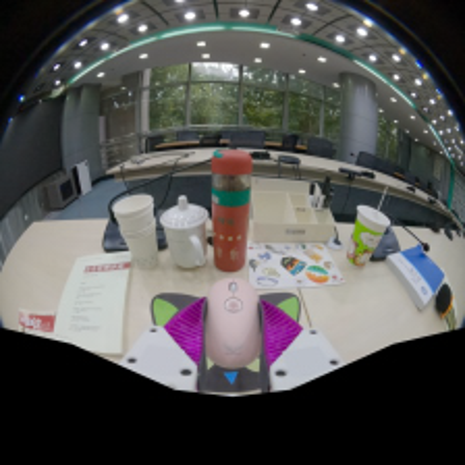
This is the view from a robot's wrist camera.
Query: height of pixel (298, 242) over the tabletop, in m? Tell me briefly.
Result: Its height is 0.000 m.
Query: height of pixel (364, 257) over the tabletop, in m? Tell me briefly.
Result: Its height is 0.041 m.
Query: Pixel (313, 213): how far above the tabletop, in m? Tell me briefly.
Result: Its height is 0.067 m.
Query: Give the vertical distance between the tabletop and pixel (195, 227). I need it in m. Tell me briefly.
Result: It's 0.102 m up.
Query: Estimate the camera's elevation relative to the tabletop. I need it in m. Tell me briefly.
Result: It's 0.259 m up.
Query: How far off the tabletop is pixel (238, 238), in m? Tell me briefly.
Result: Its height is 0.079 m.
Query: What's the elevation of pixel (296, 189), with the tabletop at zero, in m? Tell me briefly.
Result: It's 0.104 m up.
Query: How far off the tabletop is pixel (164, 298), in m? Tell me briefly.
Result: Its height is 0.000 m.
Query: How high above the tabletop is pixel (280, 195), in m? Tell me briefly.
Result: It's 0.089 m up.
